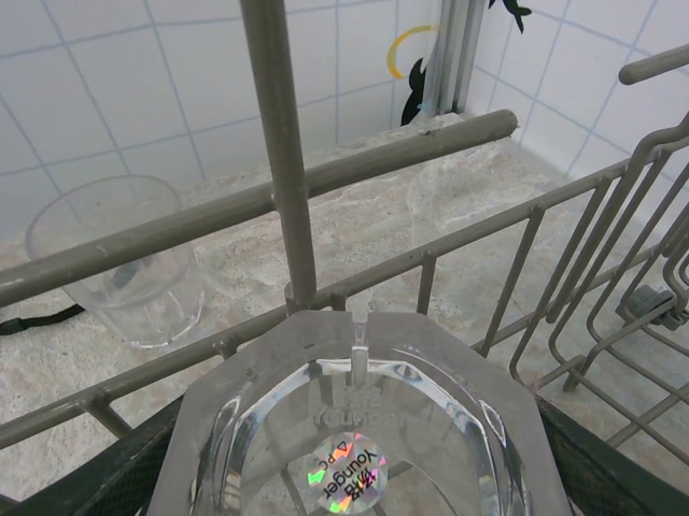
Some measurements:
the dish rack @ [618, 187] offset from the fingertips along pointing direction: 3 inches
Image-frame vertical shift to point the fingers at the dish rack: up
L/R of the dish rack w.r.t. gripper: right
